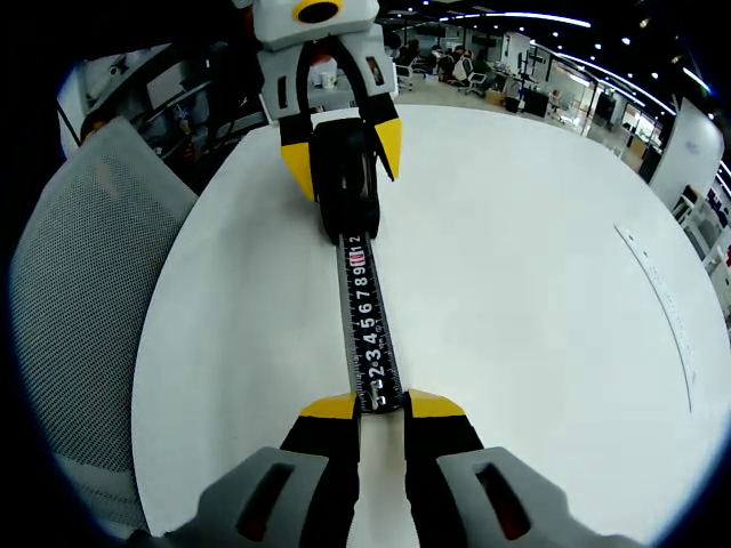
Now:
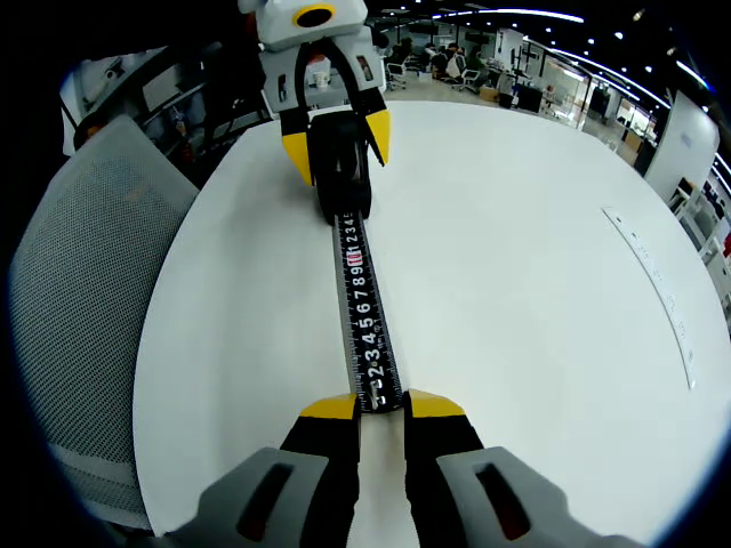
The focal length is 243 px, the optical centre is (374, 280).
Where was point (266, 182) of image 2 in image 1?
[267, 189]
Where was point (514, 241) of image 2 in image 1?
[525, 261]
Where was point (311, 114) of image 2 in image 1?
[315, 120]
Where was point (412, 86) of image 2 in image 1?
[419, 88]
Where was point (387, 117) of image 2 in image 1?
[399, 126]
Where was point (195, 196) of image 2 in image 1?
[194, 203]
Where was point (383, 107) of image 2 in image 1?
[394, 116]
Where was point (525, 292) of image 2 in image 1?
[535, 317]
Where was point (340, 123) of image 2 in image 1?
[347, 133]
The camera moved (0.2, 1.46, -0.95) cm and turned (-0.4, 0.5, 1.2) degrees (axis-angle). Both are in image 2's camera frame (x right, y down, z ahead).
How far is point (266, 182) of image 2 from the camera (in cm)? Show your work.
In image 1: (267, 189)
Lens distortion: too large to triangulate
Depth by eye ≈ 26.4 cm
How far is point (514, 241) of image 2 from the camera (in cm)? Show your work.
In image 1: (525, 261)
Lens distortion: too large to triangulate
Depth by eye ≈ 19.0 cm
